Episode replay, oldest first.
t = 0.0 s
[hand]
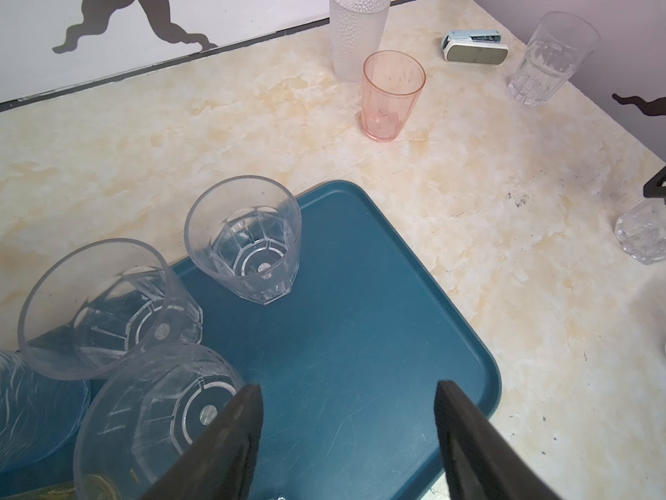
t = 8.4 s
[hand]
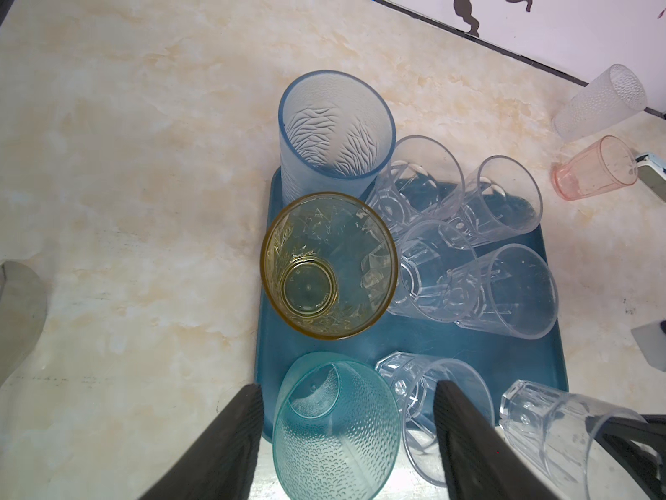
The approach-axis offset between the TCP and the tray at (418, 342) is 17.4cm.
